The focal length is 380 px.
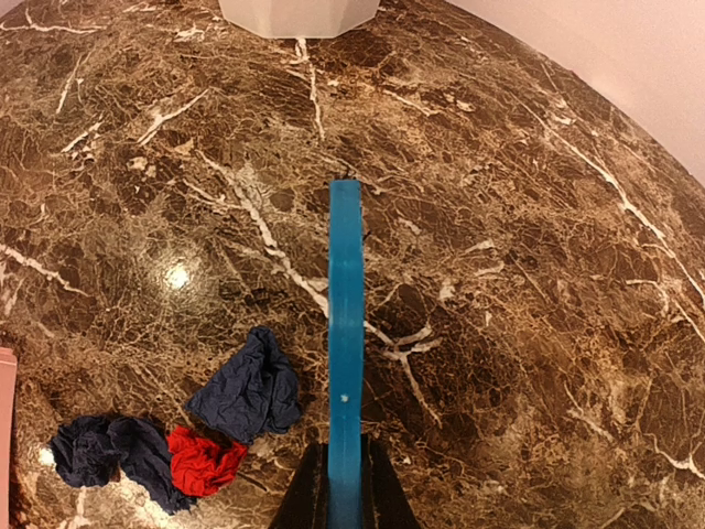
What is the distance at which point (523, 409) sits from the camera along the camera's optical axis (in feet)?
0.642

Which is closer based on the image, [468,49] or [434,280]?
[434,280]

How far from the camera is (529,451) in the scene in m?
0.186

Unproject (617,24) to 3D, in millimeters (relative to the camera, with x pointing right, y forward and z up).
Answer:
(298, 274, 260)

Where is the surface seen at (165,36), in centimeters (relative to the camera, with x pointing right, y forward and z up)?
(-17.0, 29.1, 22.0)

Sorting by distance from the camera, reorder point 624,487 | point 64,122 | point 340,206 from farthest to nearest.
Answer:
point 64,122 > point 624,487 > point 340,206

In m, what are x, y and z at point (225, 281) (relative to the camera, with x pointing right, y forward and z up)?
(-0.067, 0.209, -0.009)

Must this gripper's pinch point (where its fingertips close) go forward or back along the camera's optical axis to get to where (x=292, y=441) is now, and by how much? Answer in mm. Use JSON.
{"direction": "forward", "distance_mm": 86}

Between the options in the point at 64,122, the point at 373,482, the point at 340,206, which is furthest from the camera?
the point at 64,122

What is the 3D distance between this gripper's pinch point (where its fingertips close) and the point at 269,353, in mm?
100

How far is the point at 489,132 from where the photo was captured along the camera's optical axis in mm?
274

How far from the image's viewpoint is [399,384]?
7.74 inches

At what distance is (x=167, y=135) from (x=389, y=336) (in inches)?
8.17

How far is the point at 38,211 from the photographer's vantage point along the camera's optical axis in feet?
0.696

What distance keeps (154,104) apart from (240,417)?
241mm

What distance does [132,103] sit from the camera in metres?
0.255

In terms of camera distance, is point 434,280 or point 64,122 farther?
point 64,122

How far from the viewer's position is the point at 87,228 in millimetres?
212

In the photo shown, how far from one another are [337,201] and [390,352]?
0.126 m

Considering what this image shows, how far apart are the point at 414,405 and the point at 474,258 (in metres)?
0.099

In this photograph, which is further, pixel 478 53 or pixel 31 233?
pixel 478 53

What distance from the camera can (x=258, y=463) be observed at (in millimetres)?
173

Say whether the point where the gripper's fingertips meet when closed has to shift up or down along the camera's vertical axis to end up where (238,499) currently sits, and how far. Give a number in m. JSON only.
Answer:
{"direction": "down", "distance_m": 0.069}

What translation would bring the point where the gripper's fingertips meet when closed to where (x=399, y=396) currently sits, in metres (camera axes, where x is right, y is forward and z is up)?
(0.030, 0.100, -0.018)

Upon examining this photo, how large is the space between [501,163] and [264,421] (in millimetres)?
239

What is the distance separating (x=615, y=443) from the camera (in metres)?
0.189

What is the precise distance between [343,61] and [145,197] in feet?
0.638
